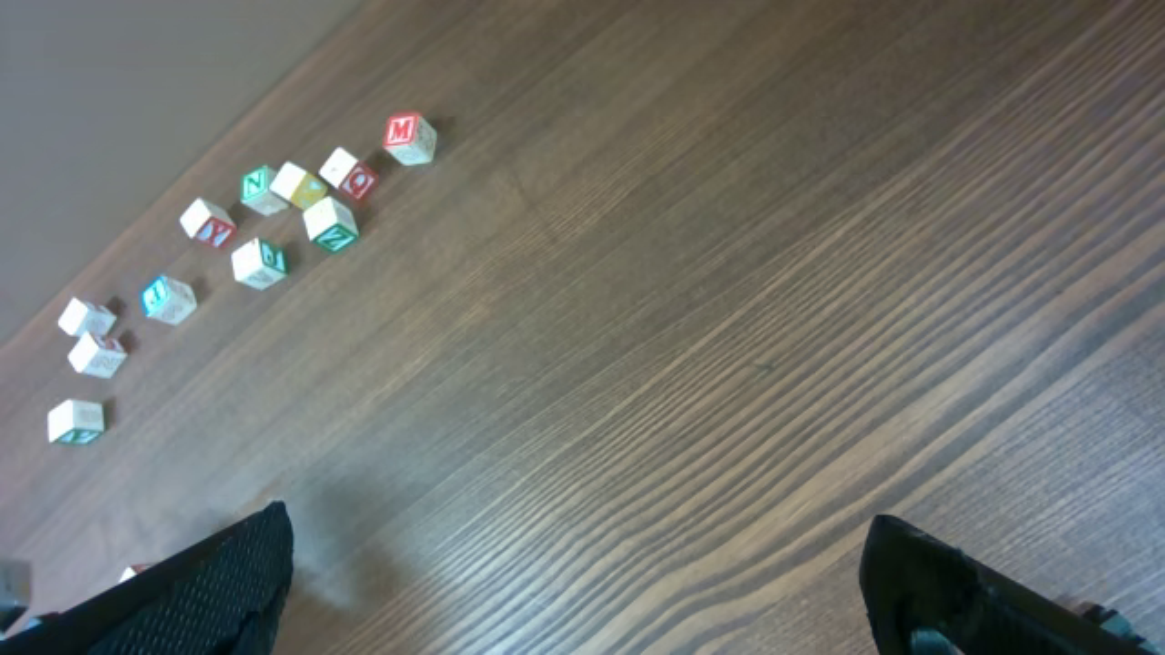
<question>What's the grasp width for the numbered block @ column 410, row 135 in inches?</question>
<answer>1.6 inches.</answer>
<question>Which is further off, the numbered block @ column 410, row 135 or the pale wooden cube @ column 86, row 317?</question>
<answer>The pale wooden cube.</answer>
